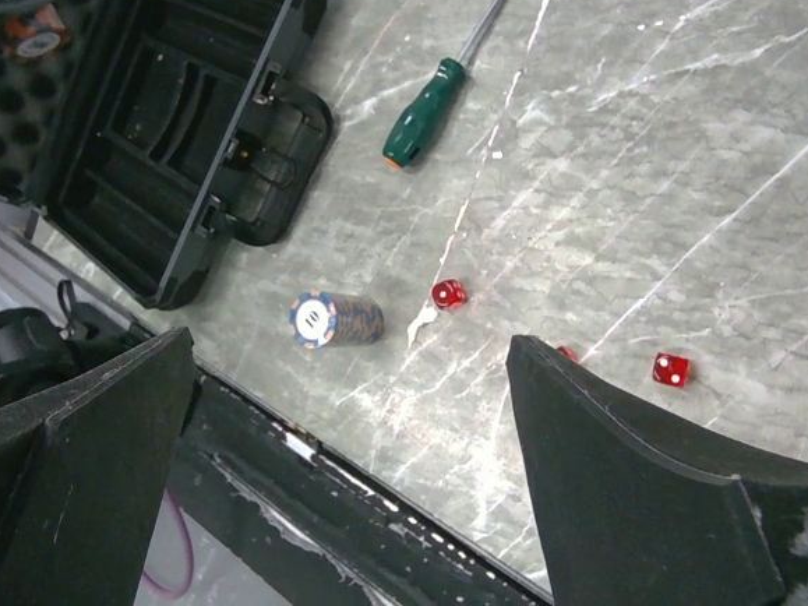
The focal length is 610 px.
lateral correction for the red die at pixel (x=670, y=369): right
the red die at pixel (x=670, y=369) distance from viewpoint (inches): 13.8
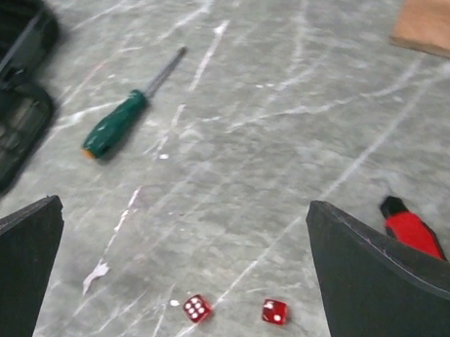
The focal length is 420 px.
lateral correction for the green-handled screwdriver at pixel (x=112, y=128): left
the green-handled screwdriver at pixel (x=112, y=128) distance from viewpoint (inches): 17.2
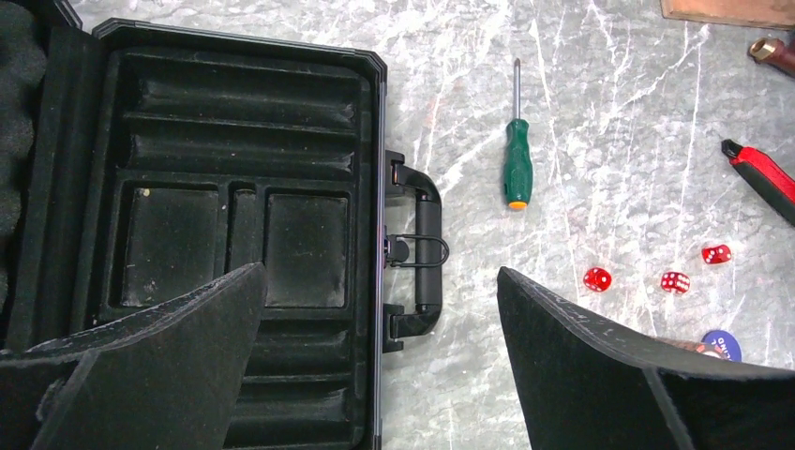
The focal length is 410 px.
lateral correction for the red die at pixel (x=597, y=278): right
the red die at pixel (x=597, y=278) distance from viewpoint (inches): 15.0
